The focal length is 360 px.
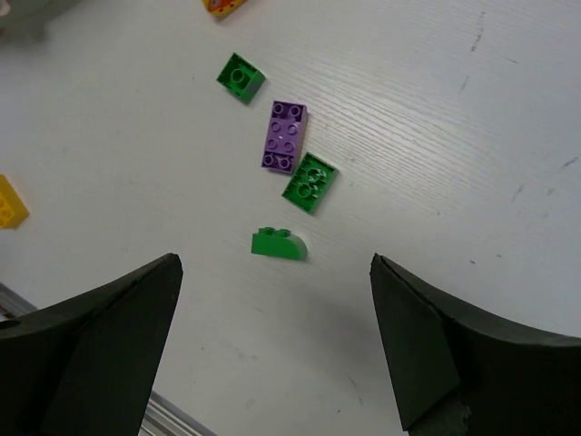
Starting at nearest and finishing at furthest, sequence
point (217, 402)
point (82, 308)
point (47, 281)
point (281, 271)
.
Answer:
point (82, 308)
point (281, 271)
point (217, 402)
point (47, 281)

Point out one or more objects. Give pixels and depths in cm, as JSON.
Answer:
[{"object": "flat green brick", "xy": [310, 183], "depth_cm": 32.7}, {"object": "square green brick", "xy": [241, 77], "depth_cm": 34.5}, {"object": "purple brick", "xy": [283, 136], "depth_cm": 32.9}, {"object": "rounded green brick", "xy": [280, 243], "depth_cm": 32.6}]

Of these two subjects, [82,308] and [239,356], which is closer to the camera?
[82,308]

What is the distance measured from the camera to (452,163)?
31.2cm

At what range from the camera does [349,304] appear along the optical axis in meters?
0.345

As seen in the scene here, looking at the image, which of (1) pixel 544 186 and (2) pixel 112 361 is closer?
(2) pixel 112 361

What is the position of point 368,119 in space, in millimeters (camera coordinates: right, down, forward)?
(71, -96, 328)

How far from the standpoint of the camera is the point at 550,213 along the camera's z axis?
295mm

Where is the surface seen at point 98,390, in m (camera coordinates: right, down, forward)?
(-0.047, 0.041, 0.086)

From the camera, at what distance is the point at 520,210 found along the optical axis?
0.301 metres

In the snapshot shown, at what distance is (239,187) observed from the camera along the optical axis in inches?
14.43

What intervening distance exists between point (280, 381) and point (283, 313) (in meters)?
0.074

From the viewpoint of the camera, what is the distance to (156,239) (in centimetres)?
39.8

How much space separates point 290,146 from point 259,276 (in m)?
0.136

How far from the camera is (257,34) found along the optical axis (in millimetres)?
349

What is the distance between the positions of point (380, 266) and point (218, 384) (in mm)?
321

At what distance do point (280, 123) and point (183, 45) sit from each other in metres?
0.145

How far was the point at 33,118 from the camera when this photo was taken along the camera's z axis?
1.415 feet
